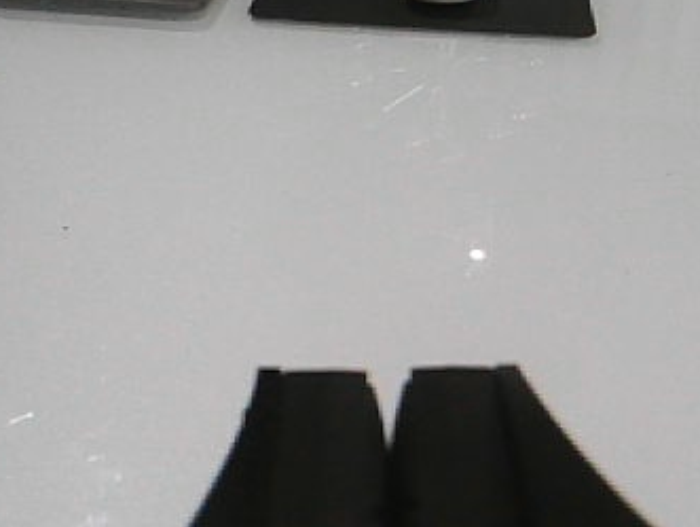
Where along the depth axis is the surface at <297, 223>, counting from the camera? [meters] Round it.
0.44
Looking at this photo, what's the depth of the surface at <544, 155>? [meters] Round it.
0.49
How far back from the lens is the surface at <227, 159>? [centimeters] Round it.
48
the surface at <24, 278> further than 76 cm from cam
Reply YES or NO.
NO
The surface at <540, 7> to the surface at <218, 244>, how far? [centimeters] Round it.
31
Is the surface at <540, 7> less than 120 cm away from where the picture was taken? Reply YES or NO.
YES
